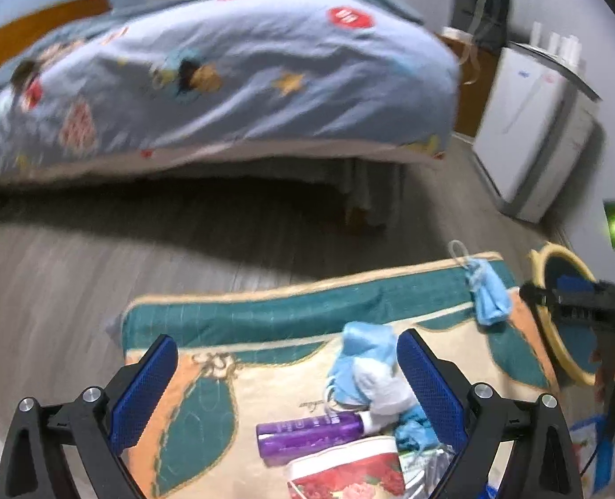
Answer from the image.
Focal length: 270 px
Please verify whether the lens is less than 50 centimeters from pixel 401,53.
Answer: Yep.
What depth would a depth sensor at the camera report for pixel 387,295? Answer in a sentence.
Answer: The estimated depth of pixel 387,295 from the camera is 30.3 centimeters.
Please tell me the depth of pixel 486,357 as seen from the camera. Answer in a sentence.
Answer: Relative to the camera, pixel 486,357 sits at a depth of 25.9 centimeters.
